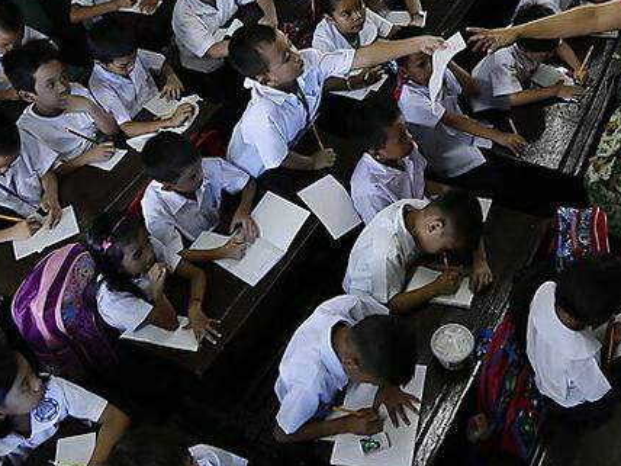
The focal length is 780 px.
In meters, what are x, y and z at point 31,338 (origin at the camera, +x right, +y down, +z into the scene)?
(-0.97, 0.36, 3.01)

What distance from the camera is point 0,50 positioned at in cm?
409

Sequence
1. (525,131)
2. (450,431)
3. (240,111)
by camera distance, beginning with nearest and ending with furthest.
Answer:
(450,431) < (525,131) < (240,111)

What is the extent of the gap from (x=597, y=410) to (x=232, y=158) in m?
1.80

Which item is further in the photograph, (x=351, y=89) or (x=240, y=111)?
(x=240, y=111)

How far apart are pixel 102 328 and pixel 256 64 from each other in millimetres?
1178

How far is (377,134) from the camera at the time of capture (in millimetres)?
2974

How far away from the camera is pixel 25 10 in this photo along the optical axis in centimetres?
509

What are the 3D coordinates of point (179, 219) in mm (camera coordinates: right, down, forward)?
(-501, -65, 3231)

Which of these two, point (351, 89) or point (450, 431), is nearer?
point (450, 431)

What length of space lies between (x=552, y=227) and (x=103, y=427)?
5.67 feet

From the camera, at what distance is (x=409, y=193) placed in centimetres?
320

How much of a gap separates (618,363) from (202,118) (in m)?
2.21

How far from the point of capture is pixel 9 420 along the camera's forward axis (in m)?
2.57

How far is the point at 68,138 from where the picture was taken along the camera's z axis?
3.76 metres

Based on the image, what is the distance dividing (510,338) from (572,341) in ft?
1.04

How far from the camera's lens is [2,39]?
4.03m

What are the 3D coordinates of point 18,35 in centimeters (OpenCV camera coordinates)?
(-144, -101, 408)

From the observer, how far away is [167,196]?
3180 millimetres

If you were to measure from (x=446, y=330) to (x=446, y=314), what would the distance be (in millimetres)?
117

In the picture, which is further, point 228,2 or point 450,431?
point 228,2

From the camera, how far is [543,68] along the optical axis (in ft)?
12.1

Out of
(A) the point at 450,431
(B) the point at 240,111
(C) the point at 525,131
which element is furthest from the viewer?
(B) the point at 240,111
